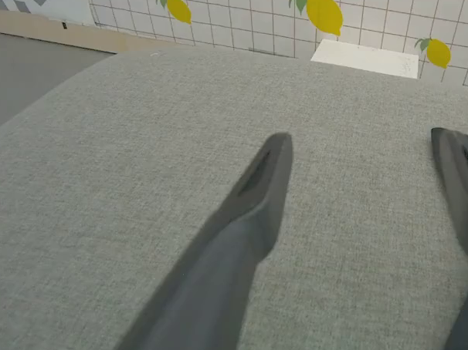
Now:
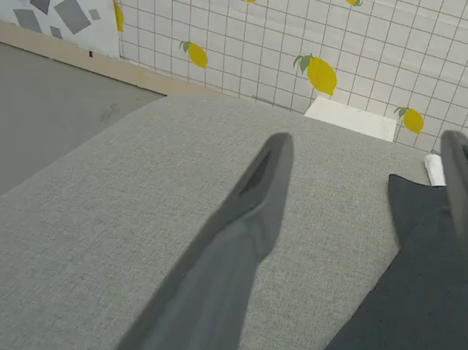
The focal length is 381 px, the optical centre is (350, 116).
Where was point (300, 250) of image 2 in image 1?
[300, 283]
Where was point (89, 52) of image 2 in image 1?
[62, 24]
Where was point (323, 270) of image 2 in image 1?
[345, 319]
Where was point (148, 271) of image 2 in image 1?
out of view
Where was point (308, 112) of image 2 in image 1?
[313, 58]
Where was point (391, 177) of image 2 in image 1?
[434, 132]
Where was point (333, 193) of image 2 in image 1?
[348, 170]
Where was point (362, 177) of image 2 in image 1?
[390, 138]
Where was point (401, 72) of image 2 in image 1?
out of view
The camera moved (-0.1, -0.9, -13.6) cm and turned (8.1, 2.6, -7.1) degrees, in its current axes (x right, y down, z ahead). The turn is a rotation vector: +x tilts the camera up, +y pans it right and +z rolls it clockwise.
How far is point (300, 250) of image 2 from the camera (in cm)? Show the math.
Match in image 1: (300, 283)
Lens distortion: small
Without the rotation = (300, 283) rotated by (-8.1, -2.6, 7.1) degrees = (252, 344)
Disparity in y = 344 - 250 = 94 px
Pixels from centre = 344 - 116 = 228 px
Depth = (focal length * move down - pixels from centre * move ahead) / disparity = (381 * (-0.9) - 228 * (-13.6)) / 94 = (-342.9 - (-3100.8)) / 94 = 2757.9 / 94 = 29.3 cm
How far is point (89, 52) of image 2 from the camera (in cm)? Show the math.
Match in image 1: (62, 24)
Lens distortion: too large to triangulate
Depth by eye: about 109.5 cm
